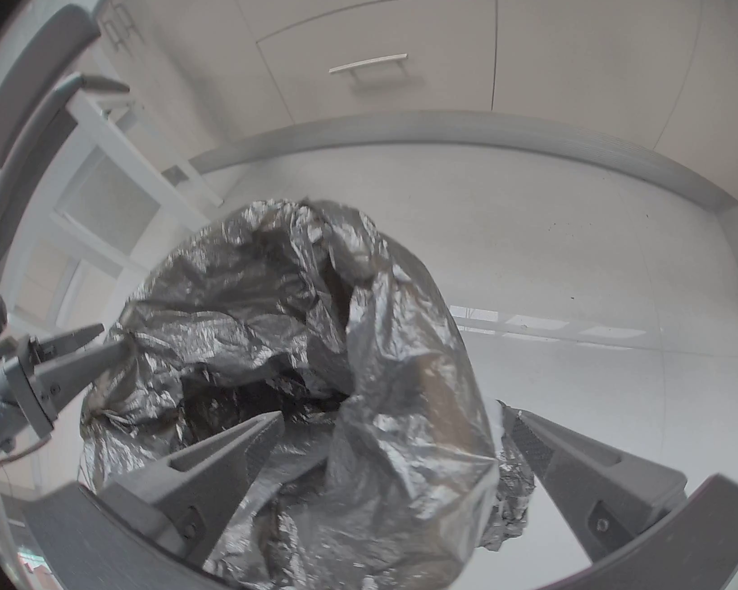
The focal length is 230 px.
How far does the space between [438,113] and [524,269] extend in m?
0.380

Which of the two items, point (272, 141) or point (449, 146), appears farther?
point (272, 141)

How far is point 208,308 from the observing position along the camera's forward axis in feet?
0.487

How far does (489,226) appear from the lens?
368 millimetres

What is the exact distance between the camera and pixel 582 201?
1.115 ft

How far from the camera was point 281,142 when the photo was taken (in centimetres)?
61.6

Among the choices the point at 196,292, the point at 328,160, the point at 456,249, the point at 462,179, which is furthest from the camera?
the point at 328,160

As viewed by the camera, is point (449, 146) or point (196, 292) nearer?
point (196, 292)

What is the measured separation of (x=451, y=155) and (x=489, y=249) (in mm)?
282

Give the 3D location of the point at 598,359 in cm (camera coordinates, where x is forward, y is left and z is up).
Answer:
(23.3, -32.5, -9.3)

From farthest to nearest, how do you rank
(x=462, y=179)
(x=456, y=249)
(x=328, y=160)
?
(x=328, y=160)
(x=462, y=179)
(x=456, y=249)

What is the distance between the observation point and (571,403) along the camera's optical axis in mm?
224

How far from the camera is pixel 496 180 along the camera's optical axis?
411 mm

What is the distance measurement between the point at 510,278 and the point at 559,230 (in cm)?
15.2

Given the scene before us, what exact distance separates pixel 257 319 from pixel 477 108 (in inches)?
20.45

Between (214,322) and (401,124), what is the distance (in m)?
0.572

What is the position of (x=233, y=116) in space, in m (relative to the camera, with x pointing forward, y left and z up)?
(0.494, 0.378, 0.480)

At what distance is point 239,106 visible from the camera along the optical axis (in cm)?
46.3

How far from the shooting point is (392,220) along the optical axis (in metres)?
0.424

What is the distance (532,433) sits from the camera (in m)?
0.063

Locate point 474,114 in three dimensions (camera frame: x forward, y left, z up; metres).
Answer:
(0.389, -0.216, 0.386)

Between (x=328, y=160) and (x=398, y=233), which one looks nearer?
(x=398, y=233)

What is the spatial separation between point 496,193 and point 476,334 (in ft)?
0.950
